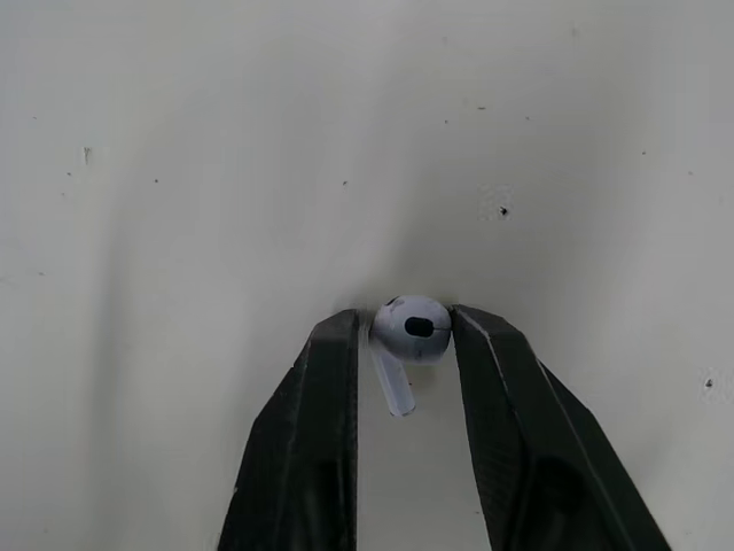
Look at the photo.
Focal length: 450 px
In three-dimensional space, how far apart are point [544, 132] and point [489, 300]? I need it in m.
0.037 m
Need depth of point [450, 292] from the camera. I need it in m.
0.100 m
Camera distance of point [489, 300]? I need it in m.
0.100 m
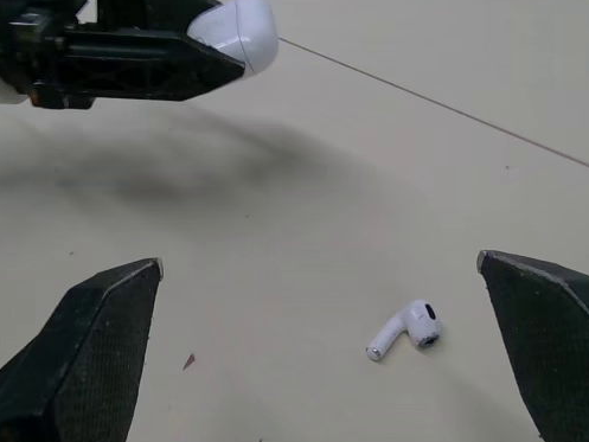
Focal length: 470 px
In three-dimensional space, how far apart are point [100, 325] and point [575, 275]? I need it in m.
0.078 m
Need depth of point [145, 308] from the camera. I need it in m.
0.093 m
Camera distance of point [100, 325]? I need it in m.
0.070 m
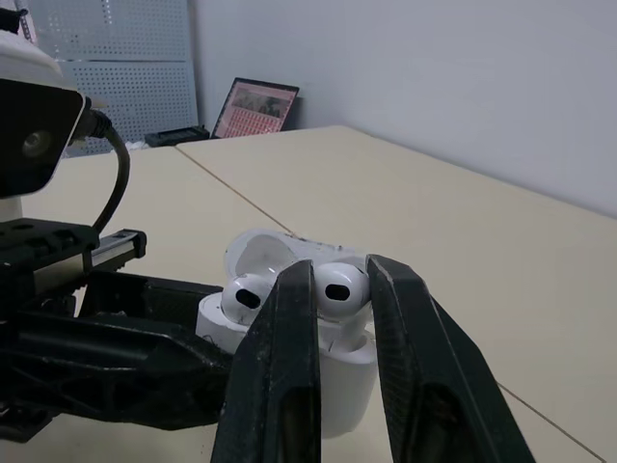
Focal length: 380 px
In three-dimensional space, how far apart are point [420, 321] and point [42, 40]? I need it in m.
1.326 m
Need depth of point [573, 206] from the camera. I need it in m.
0.564 m
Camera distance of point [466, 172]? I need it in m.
0.669 m
